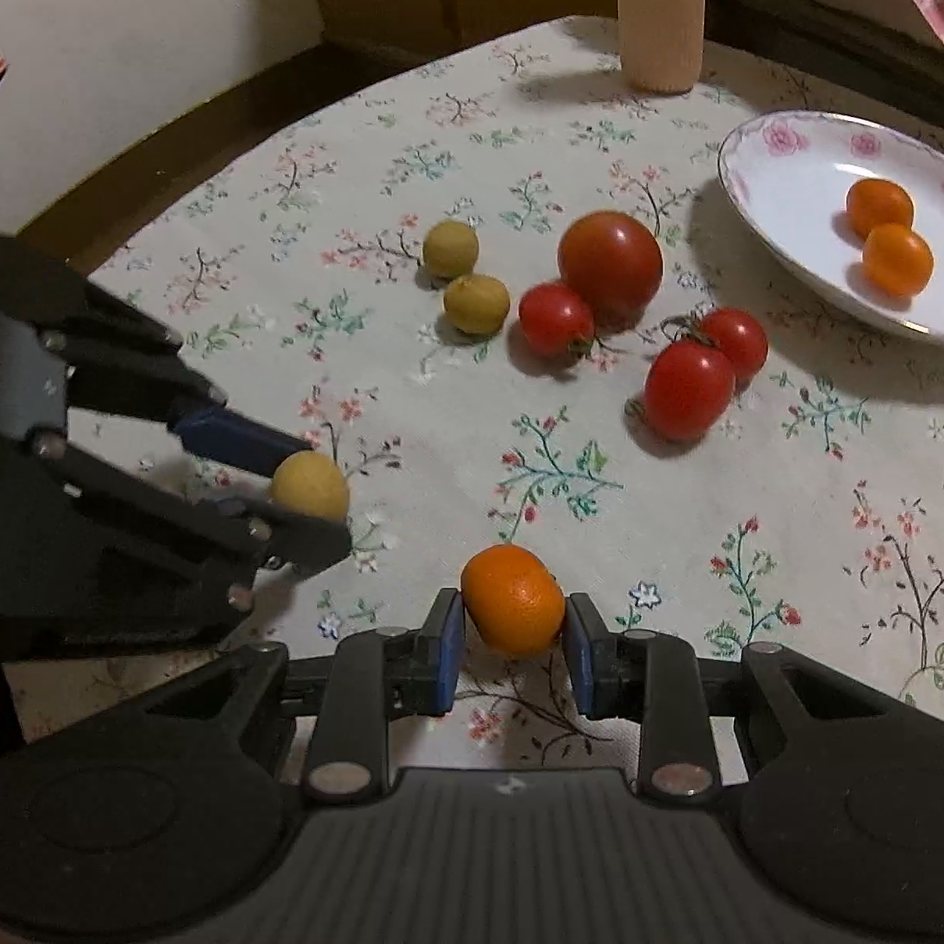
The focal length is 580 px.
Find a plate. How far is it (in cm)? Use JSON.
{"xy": [763, 187], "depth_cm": 24.9}
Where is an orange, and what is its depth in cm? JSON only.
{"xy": [513, 601], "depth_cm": 13.1}
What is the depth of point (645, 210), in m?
0.266
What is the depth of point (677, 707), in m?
0.073
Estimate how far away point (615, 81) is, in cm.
34.3
